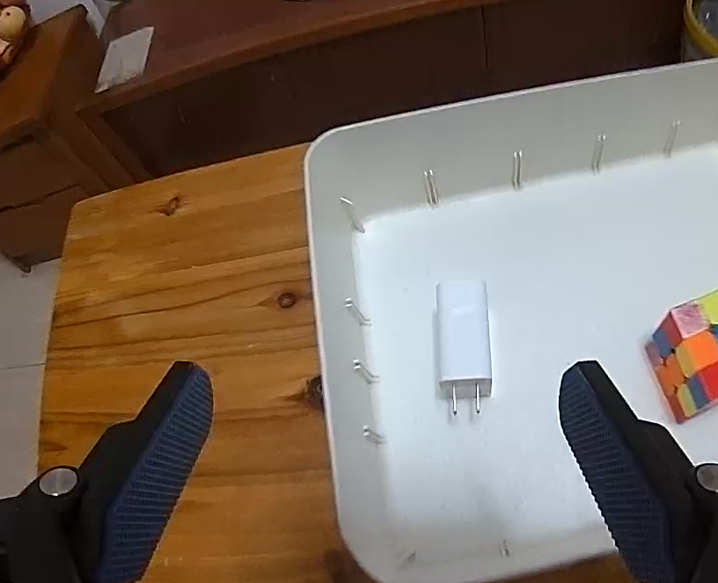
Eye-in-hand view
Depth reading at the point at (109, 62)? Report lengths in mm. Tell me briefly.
1038 millimetres or so.
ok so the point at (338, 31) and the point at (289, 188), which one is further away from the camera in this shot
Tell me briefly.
The point at (338, 31).
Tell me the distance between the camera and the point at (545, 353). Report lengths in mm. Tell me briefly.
302 millimetres.
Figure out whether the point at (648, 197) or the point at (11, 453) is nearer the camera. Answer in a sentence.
That's the point at (648, 197).
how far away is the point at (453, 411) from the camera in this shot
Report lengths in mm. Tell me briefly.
Estimated at 300 millimetres.
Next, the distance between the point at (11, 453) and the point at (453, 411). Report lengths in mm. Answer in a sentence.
That's roughly 1258 millimetres.
